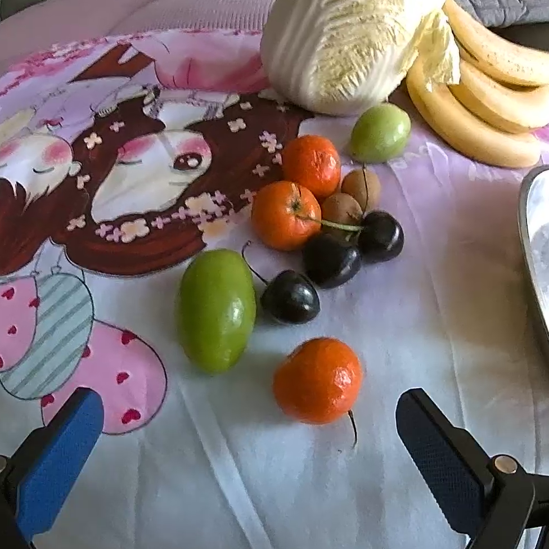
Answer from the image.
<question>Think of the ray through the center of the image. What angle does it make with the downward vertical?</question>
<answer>~30°.</answer>
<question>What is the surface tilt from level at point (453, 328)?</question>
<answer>~0°.</answer>
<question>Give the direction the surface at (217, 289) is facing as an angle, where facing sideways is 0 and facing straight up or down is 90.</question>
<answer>~84°.</answer>
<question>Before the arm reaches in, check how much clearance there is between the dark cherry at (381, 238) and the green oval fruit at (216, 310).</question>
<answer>~6.3 cm.</answer>
